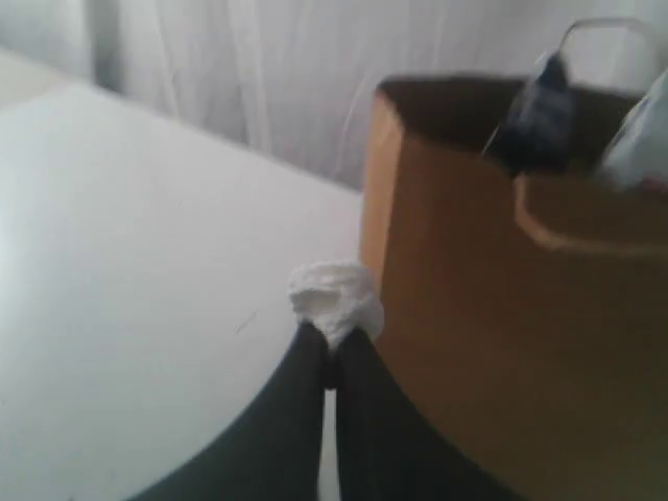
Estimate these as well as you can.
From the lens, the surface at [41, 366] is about 494 mm away.
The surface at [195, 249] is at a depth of 637 mm.
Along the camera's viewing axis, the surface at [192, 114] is 1067 mm out.
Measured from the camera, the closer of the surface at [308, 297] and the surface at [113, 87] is the surface at [308, 297].
